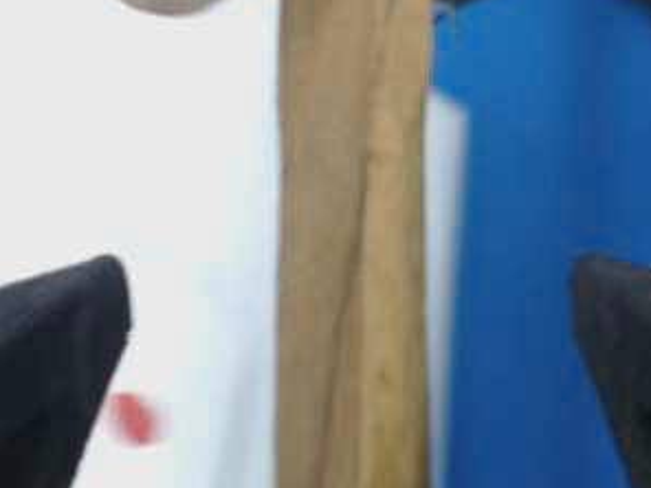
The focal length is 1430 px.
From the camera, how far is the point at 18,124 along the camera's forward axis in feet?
1.328

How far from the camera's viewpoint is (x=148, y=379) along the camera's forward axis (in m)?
0.386

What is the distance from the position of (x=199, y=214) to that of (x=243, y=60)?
0.213 feet

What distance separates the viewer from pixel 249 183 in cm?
44.3

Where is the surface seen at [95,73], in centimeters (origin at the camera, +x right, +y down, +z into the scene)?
(-6.8, -5.1, 42.8)

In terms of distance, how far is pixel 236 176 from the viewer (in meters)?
0.441

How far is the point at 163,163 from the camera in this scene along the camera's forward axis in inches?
16.80

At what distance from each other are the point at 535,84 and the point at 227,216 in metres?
0.177

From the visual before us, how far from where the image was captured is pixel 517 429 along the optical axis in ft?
1.543

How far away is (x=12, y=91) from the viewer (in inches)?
16.10

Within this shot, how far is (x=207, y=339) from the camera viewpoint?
406mm

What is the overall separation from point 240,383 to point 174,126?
84 mm

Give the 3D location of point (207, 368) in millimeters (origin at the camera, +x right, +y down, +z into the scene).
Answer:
(-33, 35, 400)

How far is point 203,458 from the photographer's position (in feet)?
1.262

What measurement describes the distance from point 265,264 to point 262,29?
9.0cm

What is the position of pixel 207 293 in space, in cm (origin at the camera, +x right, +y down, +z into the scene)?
(-3.4, 1.4, 41.4)

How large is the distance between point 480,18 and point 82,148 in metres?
0.203
